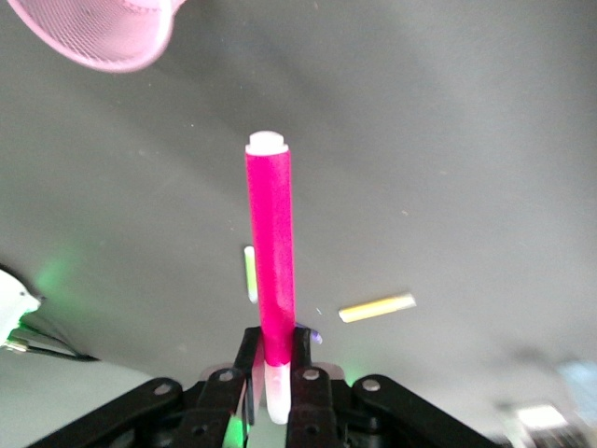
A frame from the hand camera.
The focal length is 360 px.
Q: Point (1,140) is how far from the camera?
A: About 37.2 centimeters
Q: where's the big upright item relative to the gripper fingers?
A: between the two fingers
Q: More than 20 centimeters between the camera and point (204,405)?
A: No
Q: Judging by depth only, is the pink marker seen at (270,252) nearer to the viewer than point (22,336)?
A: Yes
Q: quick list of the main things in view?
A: pink, yellow and green markers, pink mesh container, black gripper fingers, white object with cables
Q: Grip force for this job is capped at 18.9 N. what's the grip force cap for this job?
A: The grip force cap is 18.9 N.
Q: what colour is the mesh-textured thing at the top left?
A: It's light pink.
